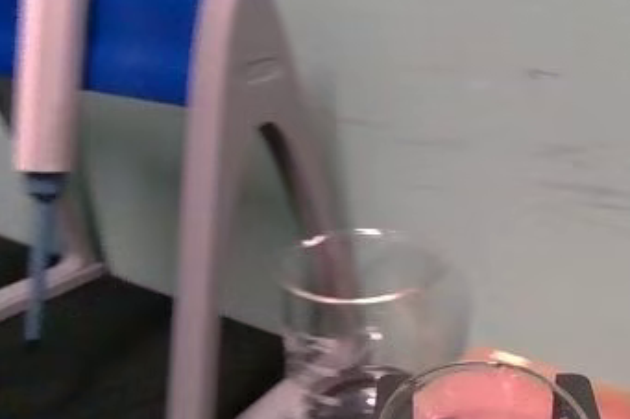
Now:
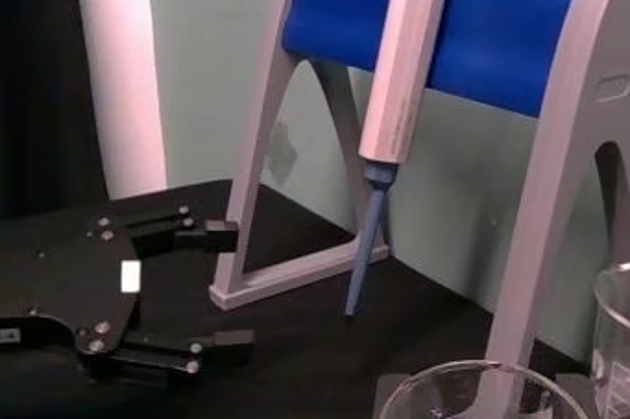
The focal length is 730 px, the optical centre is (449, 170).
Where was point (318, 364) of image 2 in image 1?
[15, 400]
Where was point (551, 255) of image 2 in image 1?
[222, 240]
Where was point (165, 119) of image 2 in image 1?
out of view
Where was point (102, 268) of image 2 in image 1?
out of view
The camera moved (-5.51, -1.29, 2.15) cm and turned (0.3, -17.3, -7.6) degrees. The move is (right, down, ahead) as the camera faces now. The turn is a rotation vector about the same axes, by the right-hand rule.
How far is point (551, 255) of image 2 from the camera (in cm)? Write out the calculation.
In image 1: (222, 240)
Lens distortion: small
Corrected for the turn = (222, 240) rotated by (-0.3, 17.3, 7.6) degrees = (442, 226)
Parallax in x = 442 - 551 = -109 px
Pixels from centre = 442 - 449 = -7 px
Depth = (focal length * move right - pixels from centre * move ahead) / parallax = (730 * (-5.51) - (-7) * 2.15) / (-109) = (-4022.3 - (-15.05)) / (-109) = -4007.25 / (-109) = 36.8 cm
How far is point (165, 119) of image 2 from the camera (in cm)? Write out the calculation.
In image 1: out of view, so can't triangulate
Depth ≈ 107.3 cm
